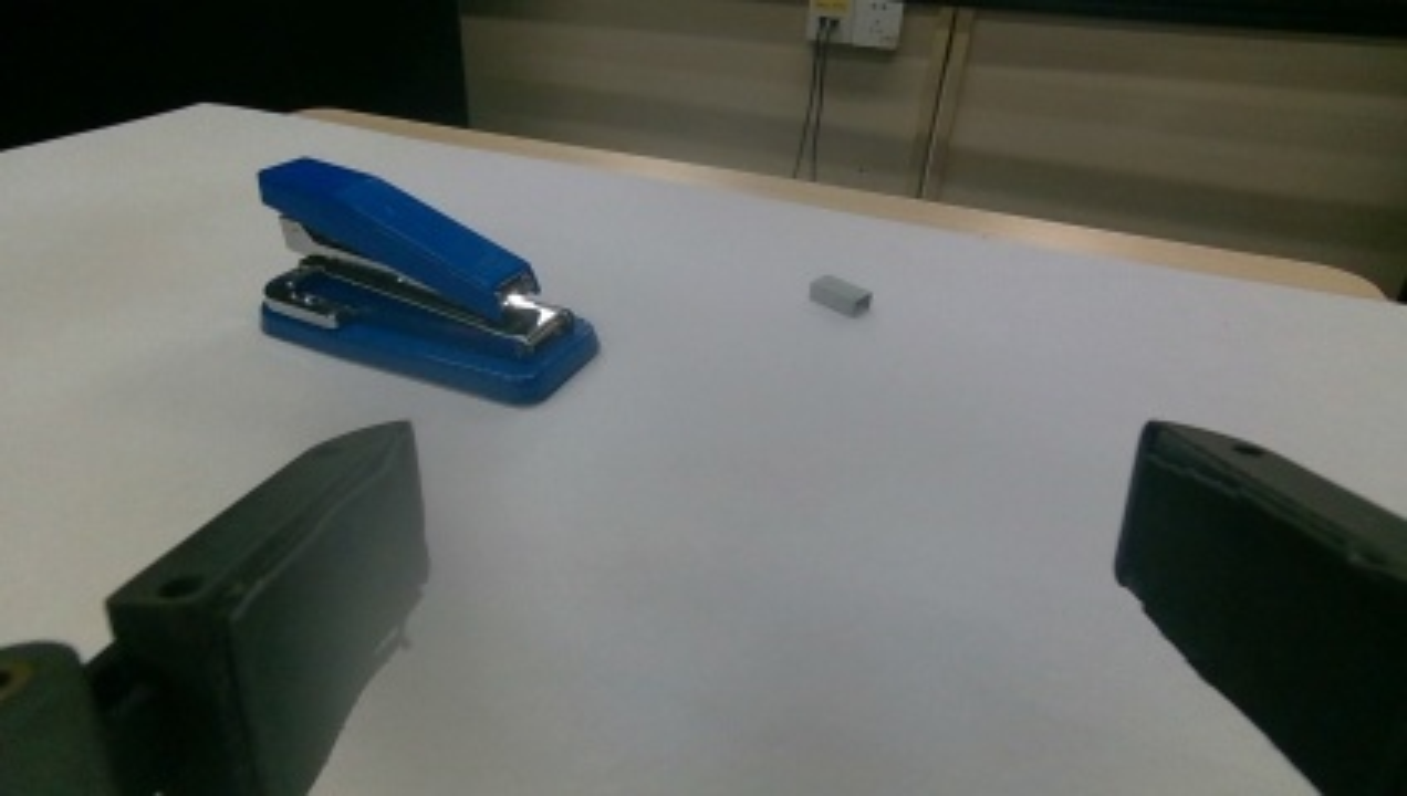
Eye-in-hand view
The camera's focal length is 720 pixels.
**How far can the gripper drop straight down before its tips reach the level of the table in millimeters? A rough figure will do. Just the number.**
77

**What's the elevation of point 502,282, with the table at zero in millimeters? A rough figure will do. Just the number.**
34

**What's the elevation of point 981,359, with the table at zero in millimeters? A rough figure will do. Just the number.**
0

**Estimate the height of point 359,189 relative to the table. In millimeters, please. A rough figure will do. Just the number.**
55

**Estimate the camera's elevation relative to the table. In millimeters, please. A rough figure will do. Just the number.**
147

